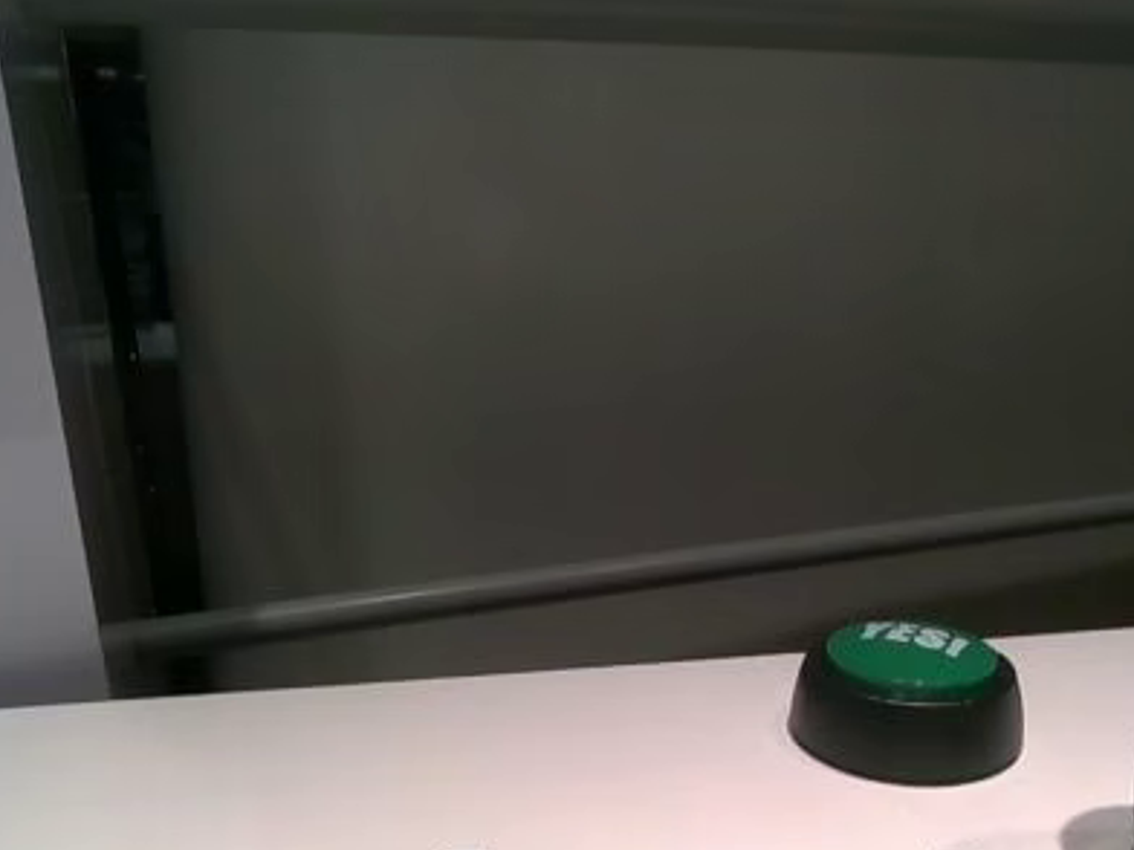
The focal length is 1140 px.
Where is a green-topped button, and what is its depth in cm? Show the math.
Location: (901, 701)
Opposite edges: (794, 701), (1019, 701)
Size in pixels = 1019 − 794 = 225 px
Actual size ≈ 8.1 cm
Depth = focal length × actual size ÷ size in pixels = 1140 × 8.1 ÷ 225 = 41.0 cm
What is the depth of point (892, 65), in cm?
87.8
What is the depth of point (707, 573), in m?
0.758
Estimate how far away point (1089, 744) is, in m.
0.423
